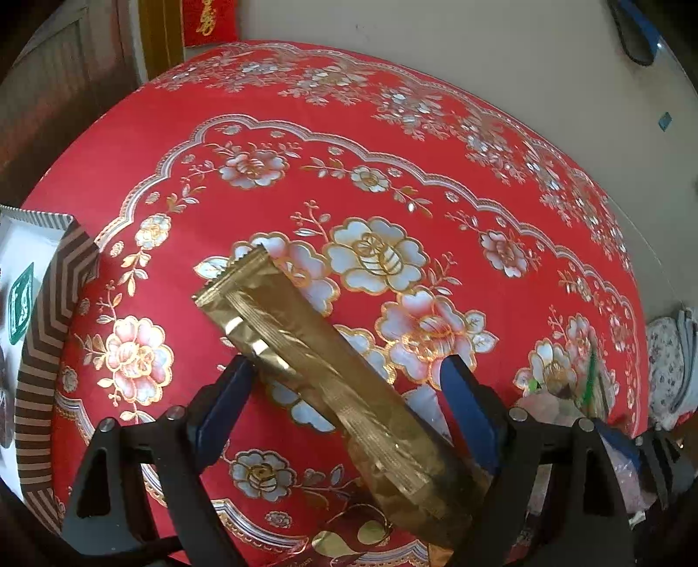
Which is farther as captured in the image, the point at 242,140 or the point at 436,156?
the point at 436,156

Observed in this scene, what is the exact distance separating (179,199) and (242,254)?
69 mm

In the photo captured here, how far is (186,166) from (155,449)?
189 mm

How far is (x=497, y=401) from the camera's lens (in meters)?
0.077

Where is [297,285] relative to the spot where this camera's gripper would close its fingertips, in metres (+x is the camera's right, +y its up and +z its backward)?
(-0.025, 0.036, -0.009)

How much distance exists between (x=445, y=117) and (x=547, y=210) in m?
0.162

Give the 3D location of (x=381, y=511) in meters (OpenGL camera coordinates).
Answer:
(0.017, -0.109, -0.096)

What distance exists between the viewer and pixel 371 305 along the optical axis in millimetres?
143

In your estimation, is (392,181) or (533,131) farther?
(533,131)

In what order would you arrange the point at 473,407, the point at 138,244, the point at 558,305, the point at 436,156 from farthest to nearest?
the point at 436,156, the point at 558,305, the point at 138,244, the point at 473,407

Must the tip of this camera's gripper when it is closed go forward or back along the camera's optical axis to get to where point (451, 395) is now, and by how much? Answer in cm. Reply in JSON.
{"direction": "back", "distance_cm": 3.1}

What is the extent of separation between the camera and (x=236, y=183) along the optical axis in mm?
161

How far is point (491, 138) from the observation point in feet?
0.874

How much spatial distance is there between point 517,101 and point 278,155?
44.2 centimetres

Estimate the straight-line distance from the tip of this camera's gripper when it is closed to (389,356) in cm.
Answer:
2.3

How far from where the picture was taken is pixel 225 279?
122 mm

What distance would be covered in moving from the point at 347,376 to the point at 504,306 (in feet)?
0.403

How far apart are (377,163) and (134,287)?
0.627 feet

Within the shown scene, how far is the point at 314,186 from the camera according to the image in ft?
0.562

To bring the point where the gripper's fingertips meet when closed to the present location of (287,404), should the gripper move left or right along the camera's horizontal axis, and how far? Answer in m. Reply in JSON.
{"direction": "left", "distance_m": 0.027}

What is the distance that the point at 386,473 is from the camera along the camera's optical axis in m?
0.091

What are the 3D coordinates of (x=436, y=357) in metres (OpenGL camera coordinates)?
(0.050, -0.038, -0.138)

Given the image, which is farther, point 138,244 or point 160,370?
point 138,244

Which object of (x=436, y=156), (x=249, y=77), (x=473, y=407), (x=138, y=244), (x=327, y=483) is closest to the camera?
(x=473, y=407)

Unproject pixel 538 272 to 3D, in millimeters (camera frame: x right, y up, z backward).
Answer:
(161, 13, -182)

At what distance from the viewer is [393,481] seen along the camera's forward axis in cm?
8.9

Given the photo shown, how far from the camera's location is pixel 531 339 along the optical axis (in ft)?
0.505
